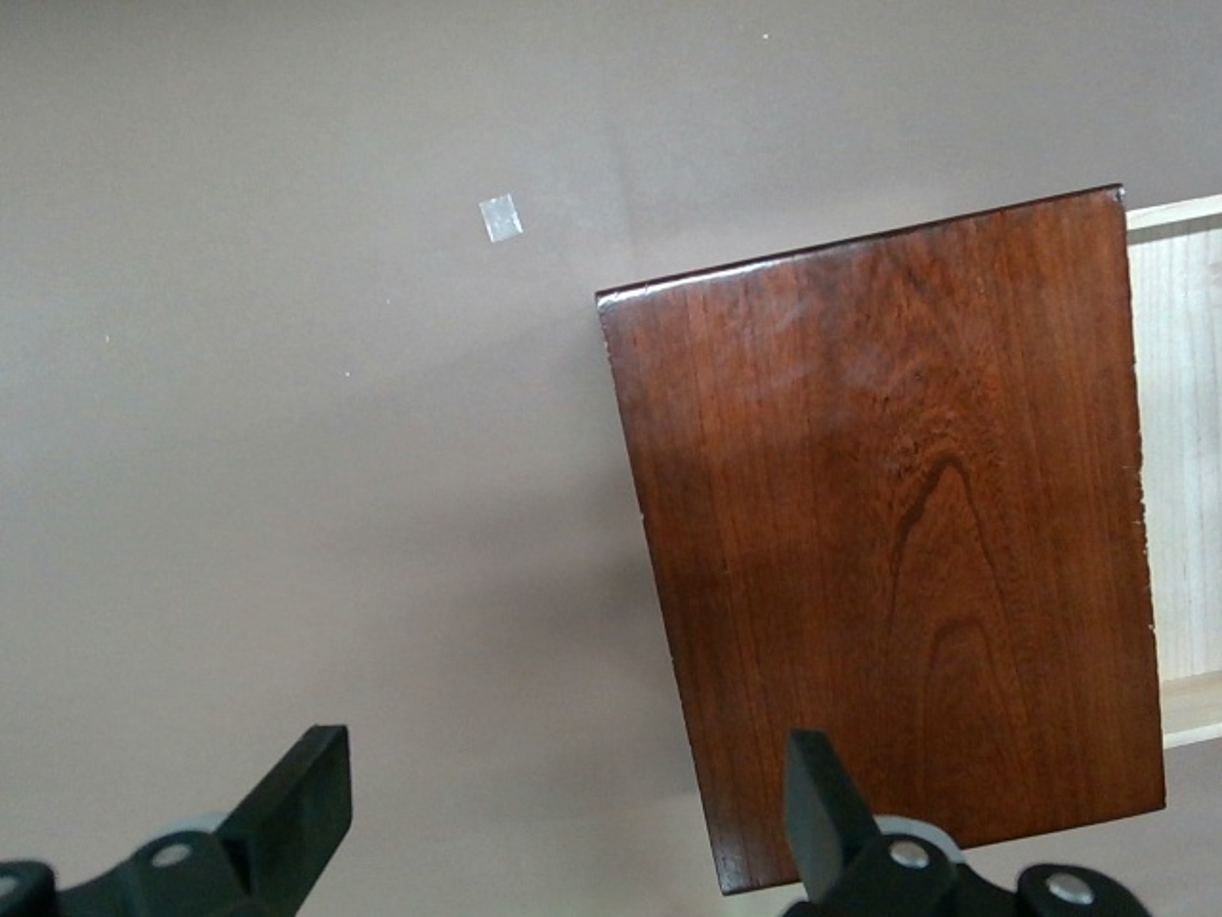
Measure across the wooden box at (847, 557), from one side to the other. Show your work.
Real size ≈ 25.2 cm
Edge pixels: (659, 597), (1142, 496)
Apparent size = sqrt((1142 - 659)^2 + (597 - 496)^2) = 493 px
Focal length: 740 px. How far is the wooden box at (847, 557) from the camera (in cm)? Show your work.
Depth = focal length * real size / apparent size = 740 * 25.2 / 493 = 37.8 cm
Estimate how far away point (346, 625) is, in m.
0.601
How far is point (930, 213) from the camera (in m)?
0.548
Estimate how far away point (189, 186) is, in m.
0.532
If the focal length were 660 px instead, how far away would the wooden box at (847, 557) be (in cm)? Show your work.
Depth = focal length * real size / apparent size = 660 * 25.2 / 493 = 33.7 cm
